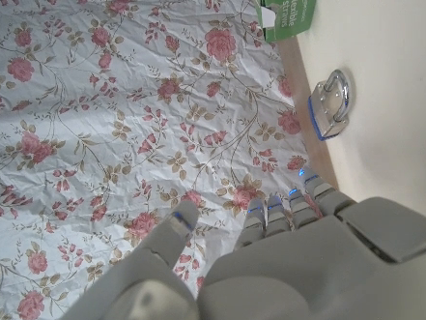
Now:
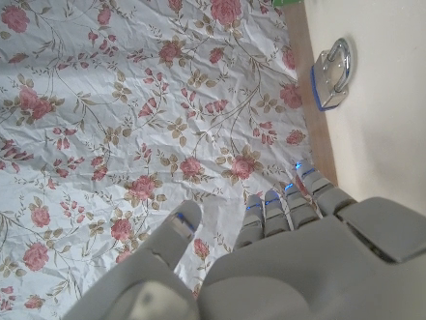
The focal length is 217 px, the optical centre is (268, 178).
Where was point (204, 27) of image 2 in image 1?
[201, 63]
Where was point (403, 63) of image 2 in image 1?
[407, 94]
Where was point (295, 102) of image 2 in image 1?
[293, 128]
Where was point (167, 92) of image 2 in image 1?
[166, 127]
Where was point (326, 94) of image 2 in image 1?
[325, 123]
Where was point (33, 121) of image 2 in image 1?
[33, 165]
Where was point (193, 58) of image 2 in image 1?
[191, 93]
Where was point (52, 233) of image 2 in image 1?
[49, 279]
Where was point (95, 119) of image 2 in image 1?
[95, 159]
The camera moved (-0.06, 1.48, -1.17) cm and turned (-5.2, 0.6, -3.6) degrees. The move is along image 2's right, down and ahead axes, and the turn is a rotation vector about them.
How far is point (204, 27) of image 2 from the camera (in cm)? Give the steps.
Same point in image 1: (201, 63)
Lens distortion: small, but non-square pixels can throw off triangulation
Estimated depth: about 55.5 cm
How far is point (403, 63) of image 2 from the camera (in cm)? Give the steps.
Same point in image 1: (407, 94)
Lens distortion: small, but non-square pixels can throw off triangulation
Estimated depth: about 14.2 cm
